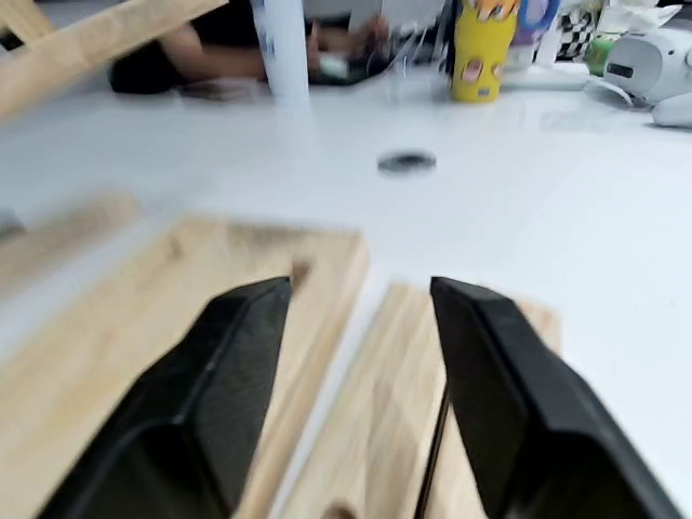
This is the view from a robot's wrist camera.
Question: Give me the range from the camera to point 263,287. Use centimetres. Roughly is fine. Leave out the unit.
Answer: 9

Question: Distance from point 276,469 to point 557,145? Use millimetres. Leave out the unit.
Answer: 393

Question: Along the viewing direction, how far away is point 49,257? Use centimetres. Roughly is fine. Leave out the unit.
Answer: 24

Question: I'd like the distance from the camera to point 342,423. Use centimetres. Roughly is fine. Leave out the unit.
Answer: 11

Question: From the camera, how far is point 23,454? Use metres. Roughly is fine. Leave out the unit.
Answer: 0.11

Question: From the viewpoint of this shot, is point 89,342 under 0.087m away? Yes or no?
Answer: no

